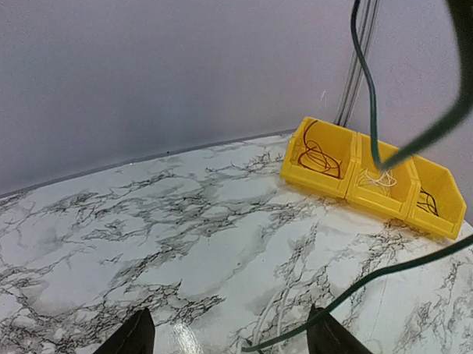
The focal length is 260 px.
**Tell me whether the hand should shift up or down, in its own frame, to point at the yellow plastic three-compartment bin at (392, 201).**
down

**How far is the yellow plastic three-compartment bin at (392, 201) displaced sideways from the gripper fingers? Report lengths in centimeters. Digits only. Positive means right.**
+28.0

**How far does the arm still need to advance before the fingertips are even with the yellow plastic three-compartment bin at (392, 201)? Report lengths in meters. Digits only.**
0.285

